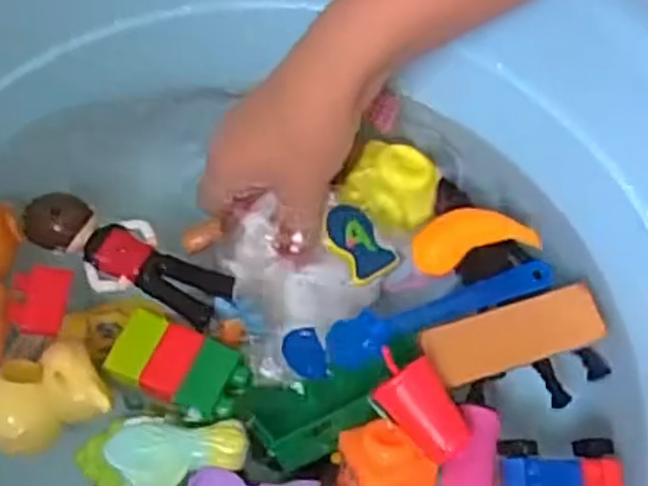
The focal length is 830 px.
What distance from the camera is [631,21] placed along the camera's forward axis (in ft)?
1.202

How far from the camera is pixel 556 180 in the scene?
0.428m

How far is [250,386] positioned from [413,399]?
0.252 ft

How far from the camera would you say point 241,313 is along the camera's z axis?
403 mm

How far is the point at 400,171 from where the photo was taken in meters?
0.429

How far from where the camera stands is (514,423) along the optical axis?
0.440 metres

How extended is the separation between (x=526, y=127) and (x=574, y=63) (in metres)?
0.046

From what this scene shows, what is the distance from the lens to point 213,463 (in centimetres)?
37.8

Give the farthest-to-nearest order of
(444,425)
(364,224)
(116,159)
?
(116,159)
(364,224)
(444,425)

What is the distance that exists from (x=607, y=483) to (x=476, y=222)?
0.445 ft

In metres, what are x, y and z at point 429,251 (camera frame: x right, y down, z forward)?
(0.052, 0.004, 0.413)

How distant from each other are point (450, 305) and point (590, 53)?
0.446 feet

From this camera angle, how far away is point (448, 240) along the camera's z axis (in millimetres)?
413

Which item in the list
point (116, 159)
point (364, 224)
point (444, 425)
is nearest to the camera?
point (444, 425)

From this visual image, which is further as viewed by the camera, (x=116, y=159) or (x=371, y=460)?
(x=116, y=159)

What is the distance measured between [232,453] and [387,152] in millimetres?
170

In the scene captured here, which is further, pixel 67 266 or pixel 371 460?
pixel 67 266

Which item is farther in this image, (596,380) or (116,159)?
(116,159)

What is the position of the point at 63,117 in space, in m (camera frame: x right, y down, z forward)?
(-0.138, -0.066, 0.440)

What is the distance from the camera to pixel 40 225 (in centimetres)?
42.0

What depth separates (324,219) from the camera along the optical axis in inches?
16.13

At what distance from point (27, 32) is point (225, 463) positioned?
224 mm

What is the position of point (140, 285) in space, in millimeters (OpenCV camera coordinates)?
(-90, 21, 411)
